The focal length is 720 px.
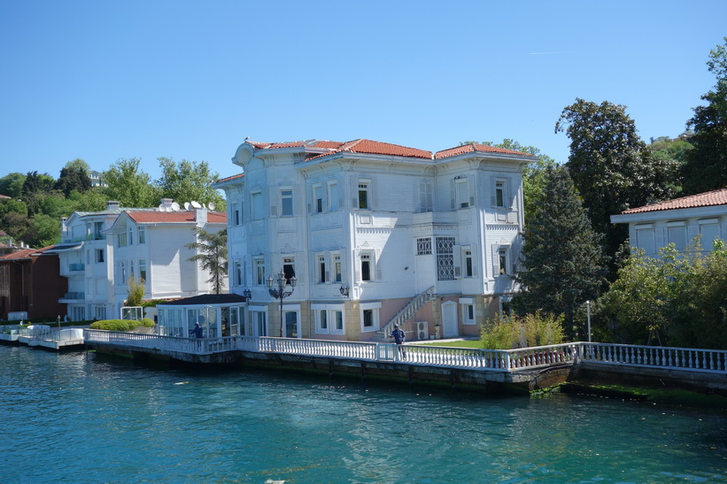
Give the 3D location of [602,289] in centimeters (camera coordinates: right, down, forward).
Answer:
(1126, 225, 3372)

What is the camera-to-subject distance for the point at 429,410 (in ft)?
76.3

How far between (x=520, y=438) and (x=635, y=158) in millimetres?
24321

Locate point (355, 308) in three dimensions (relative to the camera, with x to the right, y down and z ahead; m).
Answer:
(-0.39, 3.24, 34.94)

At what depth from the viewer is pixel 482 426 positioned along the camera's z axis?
2073cm

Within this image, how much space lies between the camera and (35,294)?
207ft

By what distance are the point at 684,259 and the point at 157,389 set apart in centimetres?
2120

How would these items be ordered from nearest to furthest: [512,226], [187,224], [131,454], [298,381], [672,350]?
[131,454], [672,350], [298,381], [512,226], [187,224]

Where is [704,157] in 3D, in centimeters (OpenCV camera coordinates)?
(1801, -449, 3781)

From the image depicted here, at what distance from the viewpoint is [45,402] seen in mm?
27781

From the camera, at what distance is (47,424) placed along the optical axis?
934 inches

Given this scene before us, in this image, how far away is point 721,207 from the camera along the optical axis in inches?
1107

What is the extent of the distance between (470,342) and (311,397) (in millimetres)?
9341

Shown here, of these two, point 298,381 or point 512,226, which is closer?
point 298,381

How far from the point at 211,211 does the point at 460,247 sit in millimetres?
29293

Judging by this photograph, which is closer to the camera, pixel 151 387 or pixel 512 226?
pixel 151 387

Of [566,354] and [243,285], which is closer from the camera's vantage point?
[566,354]

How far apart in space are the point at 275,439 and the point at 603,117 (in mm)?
27875

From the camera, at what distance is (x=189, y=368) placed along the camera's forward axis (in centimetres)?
3612

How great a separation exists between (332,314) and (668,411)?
59.2 feet

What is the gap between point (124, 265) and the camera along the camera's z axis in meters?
56.3

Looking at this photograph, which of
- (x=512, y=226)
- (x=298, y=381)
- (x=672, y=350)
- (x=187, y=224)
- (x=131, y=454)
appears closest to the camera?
(x=131, y=454)

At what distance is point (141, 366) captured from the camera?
125 ft
